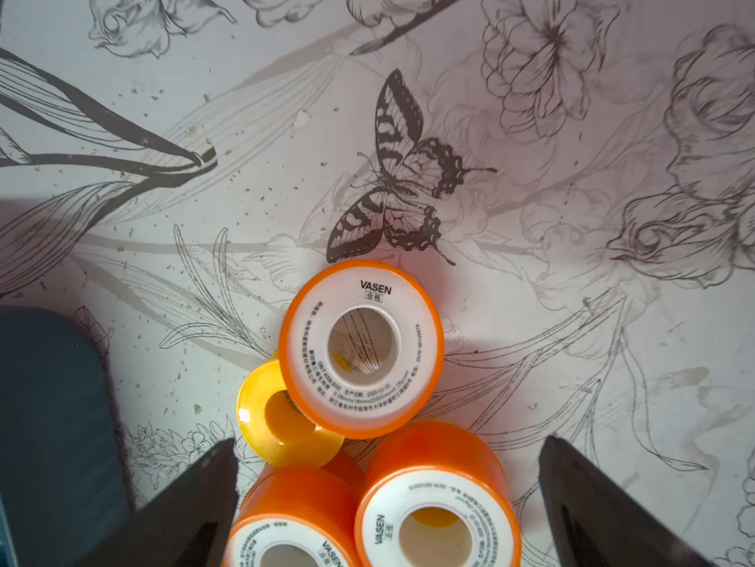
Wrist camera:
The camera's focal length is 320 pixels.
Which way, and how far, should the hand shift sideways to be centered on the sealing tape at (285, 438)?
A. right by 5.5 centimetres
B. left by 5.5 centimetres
B
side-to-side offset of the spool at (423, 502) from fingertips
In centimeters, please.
right by 1.4 centimetres
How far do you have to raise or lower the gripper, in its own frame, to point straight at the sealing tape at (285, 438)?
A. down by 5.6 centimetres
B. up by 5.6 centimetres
A
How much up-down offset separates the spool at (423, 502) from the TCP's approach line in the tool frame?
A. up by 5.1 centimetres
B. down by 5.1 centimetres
B
